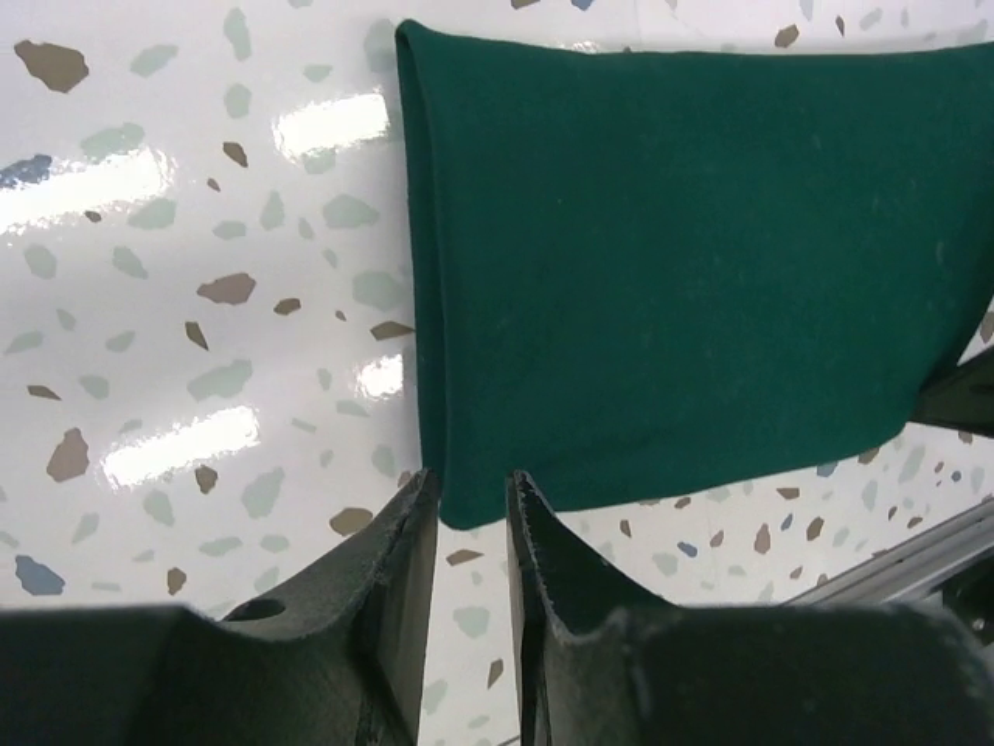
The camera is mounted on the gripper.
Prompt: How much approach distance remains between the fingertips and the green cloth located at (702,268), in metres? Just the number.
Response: 0.119

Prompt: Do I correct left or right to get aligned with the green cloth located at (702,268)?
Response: right

